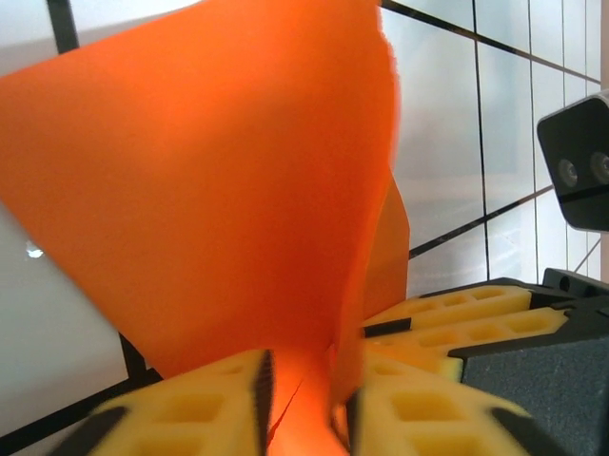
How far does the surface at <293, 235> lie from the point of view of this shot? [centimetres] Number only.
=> 11.1
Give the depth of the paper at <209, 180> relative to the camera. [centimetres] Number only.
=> 9.2
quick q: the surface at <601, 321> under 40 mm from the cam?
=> no
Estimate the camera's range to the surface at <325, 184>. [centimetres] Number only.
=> 11.8
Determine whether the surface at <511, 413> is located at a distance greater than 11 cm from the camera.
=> no
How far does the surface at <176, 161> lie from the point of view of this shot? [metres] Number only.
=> 0.086
